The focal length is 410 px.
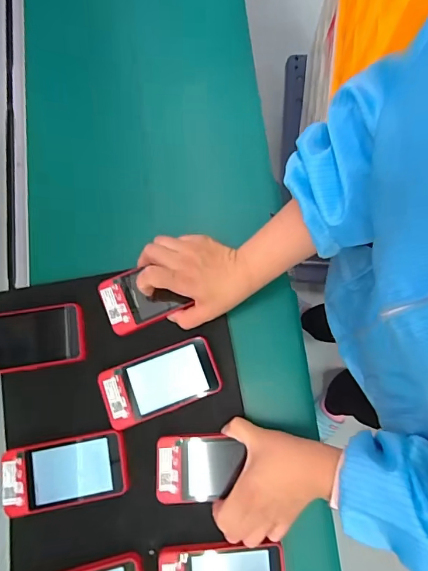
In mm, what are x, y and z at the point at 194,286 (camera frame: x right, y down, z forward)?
(-20, 0, 413)

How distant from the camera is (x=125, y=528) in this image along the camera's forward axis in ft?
1.34

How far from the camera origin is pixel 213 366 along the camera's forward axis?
442 mm

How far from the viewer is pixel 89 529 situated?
405 millimetres

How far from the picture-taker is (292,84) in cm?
120.9

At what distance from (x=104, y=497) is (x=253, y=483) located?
0.495 feet

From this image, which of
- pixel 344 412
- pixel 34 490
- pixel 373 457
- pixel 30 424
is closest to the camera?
pixel 373 457

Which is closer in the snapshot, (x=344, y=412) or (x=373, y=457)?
(x=373, y=457)

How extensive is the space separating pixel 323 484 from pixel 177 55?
3.093ft

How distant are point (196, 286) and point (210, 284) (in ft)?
0.05

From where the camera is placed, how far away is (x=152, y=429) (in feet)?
1.42

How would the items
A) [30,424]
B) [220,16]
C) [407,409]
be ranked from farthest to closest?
[220,16] → [30,424] → [407,409]

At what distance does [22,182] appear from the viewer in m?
0.51

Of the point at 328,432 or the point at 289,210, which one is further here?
the point at 328,432

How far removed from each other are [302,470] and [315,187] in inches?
9.74

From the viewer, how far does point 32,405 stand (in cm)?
45.5

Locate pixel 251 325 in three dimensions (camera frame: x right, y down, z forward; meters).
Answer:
(0.044, 0.047, 0.477)

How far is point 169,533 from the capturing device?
413 mm

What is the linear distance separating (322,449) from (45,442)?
27.3 cm

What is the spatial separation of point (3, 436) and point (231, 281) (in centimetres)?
28.1

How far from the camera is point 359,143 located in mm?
324

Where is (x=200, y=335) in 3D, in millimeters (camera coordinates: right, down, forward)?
(-14, 54, 447)

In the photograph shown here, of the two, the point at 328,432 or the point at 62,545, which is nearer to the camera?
the point at 62,545
